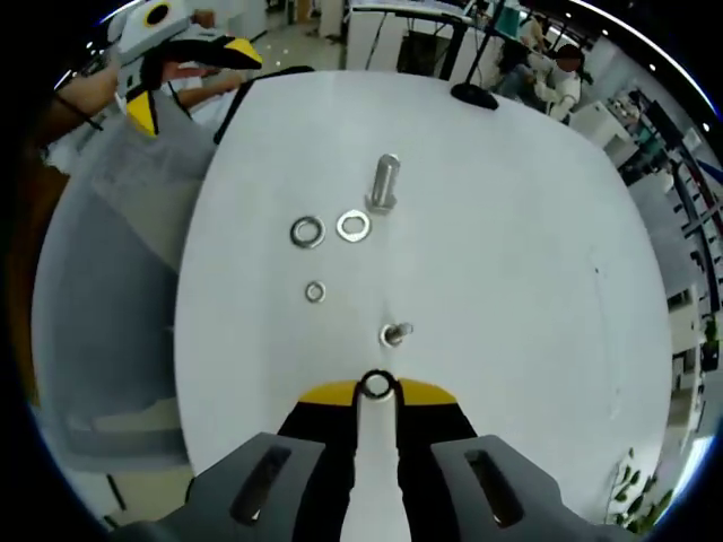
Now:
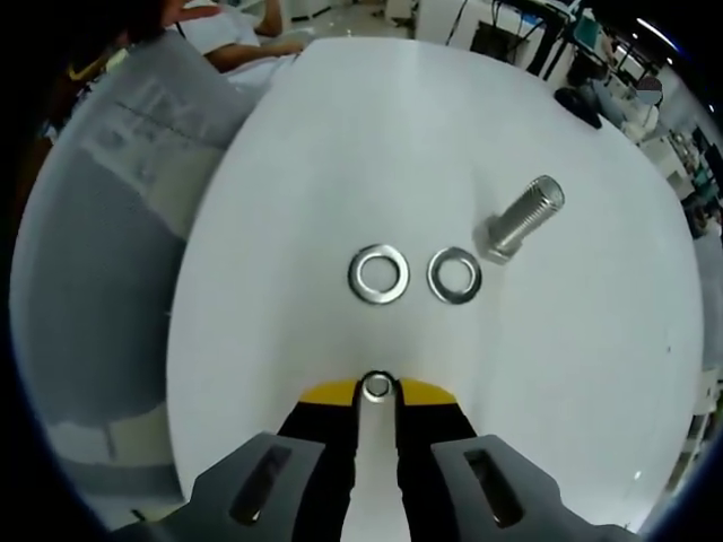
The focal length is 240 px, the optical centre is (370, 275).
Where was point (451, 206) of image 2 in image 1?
[350, 188]
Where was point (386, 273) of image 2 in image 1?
[313, 232]
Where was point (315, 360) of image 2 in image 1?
[277, 287]
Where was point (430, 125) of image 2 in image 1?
[337, 141]
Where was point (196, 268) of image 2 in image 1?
[194, 253]
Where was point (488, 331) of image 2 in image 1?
[382, 254]
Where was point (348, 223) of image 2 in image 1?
[288, 209]
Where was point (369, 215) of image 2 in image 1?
[300, 202]
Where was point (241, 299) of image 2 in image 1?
[228, 263]
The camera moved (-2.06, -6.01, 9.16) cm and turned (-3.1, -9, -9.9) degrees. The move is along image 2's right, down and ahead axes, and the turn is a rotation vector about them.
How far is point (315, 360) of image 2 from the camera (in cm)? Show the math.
Same point in image 1: (277, 287)
Lens distortion: small
Without the rotation = (277, 287) rotated by (3.1, 9, 9.9) degrees = (318, 262)
Disparity in y = 262 - 360 = -98 px
Pixels from centre = 262 - 275 = -13 px
Depth = (focal length · move down - pixels from centre · move ahead) / disparity = (240 · (-6.01) - (-13) · 9.16) / (-98) = (-1442.4 - (-119.08)) / (-98) = -1323.32 / (-98) = 13.5 cm
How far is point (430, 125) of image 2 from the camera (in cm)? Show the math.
Same point in image 1: (337, 141)
Lens distortion: too large to triangulate
Depth by eye ≈ 17.5 cm
